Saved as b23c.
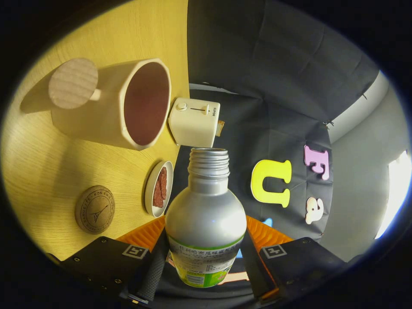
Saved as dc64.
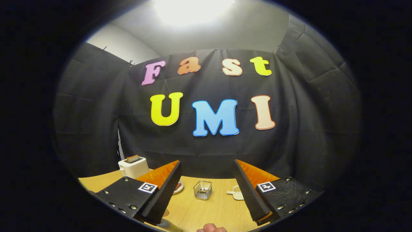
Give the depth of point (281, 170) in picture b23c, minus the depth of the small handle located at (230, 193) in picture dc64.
322 mm.

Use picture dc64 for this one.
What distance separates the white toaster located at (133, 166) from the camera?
454 mm.

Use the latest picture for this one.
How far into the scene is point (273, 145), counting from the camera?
630 mm.

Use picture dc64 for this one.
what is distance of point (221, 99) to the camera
723 mm.

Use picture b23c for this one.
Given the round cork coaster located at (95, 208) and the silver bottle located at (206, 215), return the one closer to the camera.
The silver bottle.

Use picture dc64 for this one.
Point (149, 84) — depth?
835 mm.

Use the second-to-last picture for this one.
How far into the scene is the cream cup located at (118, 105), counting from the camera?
54 mm.

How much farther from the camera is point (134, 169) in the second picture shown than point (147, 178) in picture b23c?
123 mm.

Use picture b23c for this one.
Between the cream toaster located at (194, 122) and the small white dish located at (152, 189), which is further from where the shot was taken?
The cream toaster.

